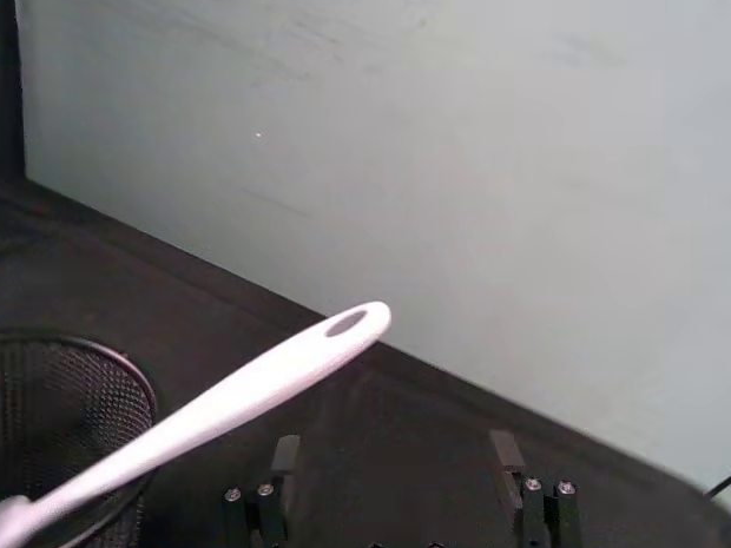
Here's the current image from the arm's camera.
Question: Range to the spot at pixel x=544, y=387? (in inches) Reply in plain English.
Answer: The depth of the spot at pixel x=544, y=387 is 28.7in.

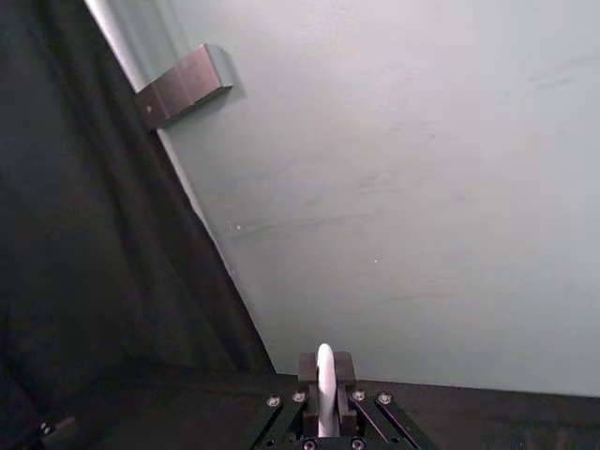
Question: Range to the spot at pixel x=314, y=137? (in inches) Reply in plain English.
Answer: The depth of the spot at pixel x=314, y=137 is 28.7in.

